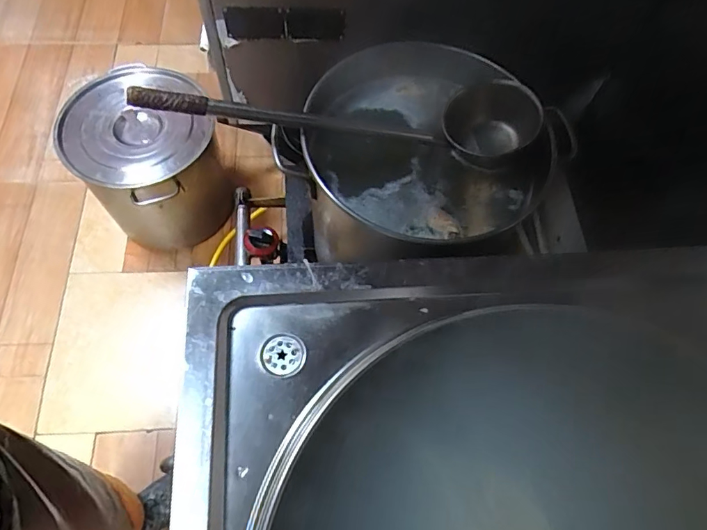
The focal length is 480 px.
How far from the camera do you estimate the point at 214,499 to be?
0.422 m

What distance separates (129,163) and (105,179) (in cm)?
7.0

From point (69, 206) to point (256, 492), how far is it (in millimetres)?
1448

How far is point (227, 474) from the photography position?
43.4cm

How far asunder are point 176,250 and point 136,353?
1.047 feet

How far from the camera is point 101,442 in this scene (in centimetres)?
121.7

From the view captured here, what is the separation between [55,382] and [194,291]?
1.026m

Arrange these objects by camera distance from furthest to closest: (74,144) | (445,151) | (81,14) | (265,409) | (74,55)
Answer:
(81,14)
(74,55)
(74,144)
(445,151)
(265,409)

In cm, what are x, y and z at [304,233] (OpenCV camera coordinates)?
(-11.0, -7.1, 108.1)

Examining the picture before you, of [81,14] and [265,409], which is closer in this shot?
[265,409]

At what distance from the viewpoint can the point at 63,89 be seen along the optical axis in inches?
68.98

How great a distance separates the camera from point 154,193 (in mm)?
1157

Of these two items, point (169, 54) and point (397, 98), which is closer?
point (397, 98)

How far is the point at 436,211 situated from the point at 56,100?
163.8 cm

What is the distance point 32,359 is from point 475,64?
1304 mm

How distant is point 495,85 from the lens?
78.1 centimetres

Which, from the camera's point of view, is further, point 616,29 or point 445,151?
point 616,29

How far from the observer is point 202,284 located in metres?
0.507

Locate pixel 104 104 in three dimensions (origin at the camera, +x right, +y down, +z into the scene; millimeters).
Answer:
(-644, -414, 1246)

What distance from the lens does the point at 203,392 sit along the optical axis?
460mm

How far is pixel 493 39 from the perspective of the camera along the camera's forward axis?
92.3cm

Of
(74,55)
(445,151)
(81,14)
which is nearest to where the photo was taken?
(445,151)

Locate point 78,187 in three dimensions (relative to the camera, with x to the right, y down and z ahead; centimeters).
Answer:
(-89.7, -25.3, 157.1)
